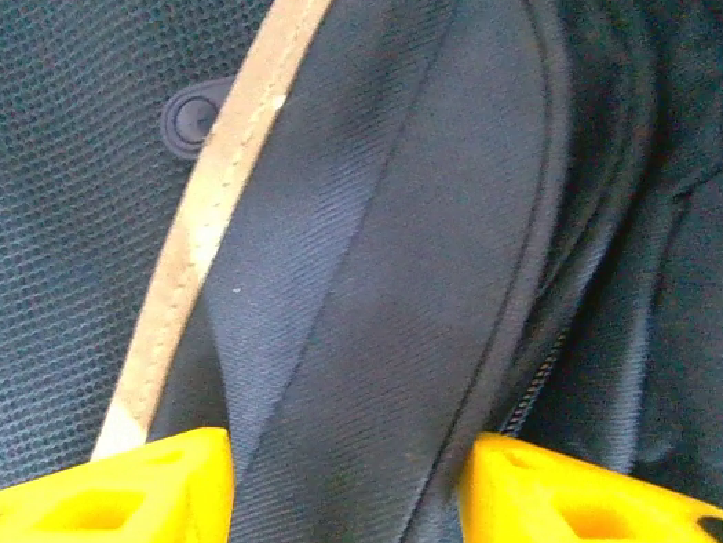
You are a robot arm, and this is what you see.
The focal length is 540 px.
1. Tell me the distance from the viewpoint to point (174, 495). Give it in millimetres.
67mm
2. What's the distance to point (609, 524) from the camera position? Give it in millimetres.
71mm
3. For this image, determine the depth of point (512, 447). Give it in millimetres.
83mm
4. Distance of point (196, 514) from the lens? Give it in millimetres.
76mm
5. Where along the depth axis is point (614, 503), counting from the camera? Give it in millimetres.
70mm
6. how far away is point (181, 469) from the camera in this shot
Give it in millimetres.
73mm
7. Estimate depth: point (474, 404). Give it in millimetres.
85mm
